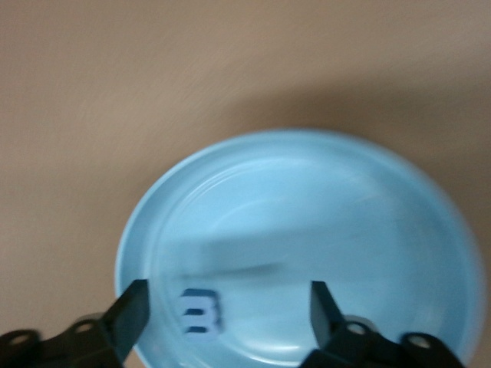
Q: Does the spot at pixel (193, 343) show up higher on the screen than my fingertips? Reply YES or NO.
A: NO
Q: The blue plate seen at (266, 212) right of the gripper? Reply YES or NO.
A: YES
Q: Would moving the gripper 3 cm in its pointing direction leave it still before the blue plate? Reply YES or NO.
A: NO
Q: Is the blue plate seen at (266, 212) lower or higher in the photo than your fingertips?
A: higher
